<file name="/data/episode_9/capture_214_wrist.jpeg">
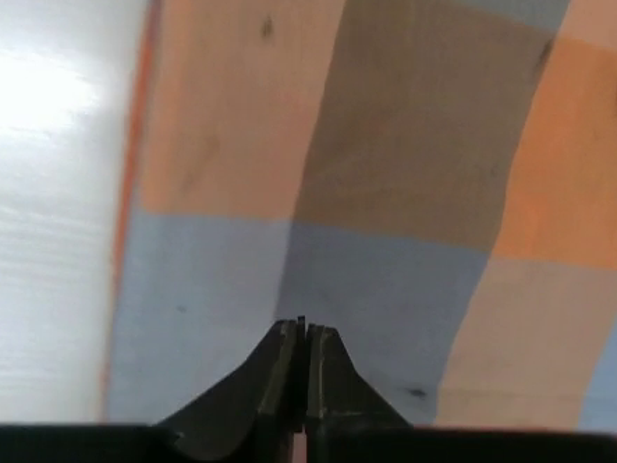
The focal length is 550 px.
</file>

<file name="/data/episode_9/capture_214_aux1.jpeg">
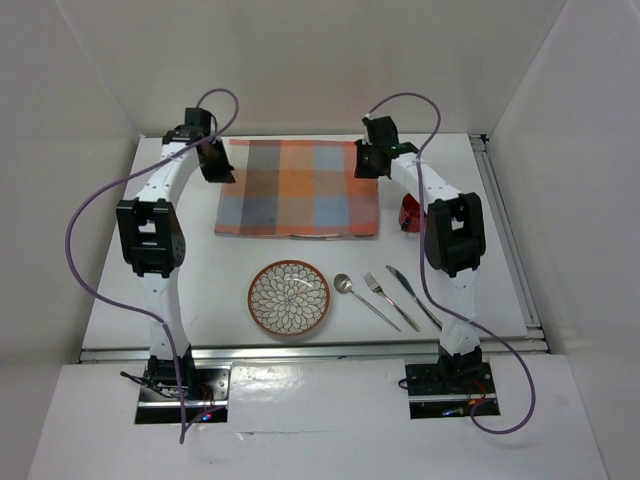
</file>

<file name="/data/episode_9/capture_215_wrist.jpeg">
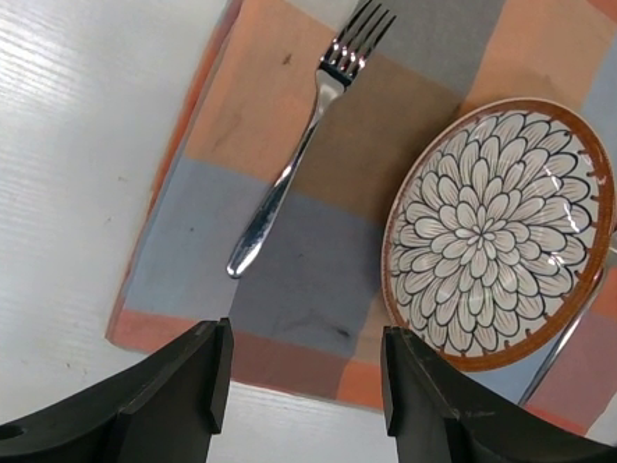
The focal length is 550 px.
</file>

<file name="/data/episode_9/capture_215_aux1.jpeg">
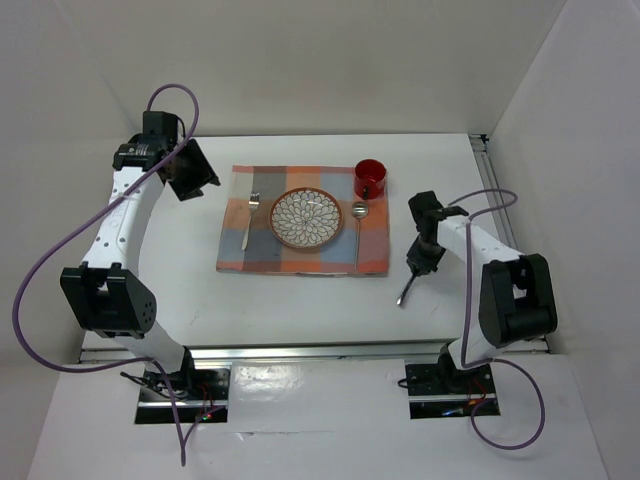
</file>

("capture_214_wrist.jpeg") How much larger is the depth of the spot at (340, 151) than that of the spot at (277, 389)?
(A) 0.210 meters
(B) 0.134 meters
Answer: (B) 0.134 meters
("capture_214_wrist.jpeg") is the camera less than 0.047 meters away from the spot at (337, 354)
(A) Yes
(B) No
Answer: (B) No
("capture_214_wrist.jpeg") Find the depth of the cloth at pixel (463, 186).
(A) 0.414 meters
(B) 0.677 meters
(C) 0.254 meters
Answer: (C) 0.254 meters
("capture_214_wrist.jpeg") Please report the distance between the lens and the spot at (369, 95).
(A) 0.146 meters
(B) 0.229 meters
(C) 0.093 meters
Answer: (B) 0.229 meters
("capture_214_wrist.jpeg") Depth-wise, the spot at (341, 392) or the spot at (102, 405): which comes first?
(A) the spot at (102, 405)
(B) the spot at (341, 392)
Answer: (B) the spot at (341, 392)
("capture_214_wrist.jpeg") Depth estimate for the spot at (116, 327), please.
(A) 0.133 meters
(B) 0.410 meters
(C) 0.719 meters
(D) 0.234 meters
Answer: (D) 0.234 meters
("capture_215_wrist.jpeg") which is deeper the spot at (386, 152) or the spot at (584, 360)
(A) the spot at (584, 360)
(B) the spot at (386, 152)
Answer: (A) the spot at (584, 360)
